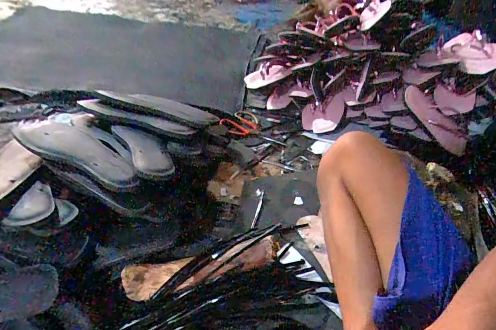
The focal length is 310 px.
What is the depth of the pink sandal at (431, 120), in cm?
82.6
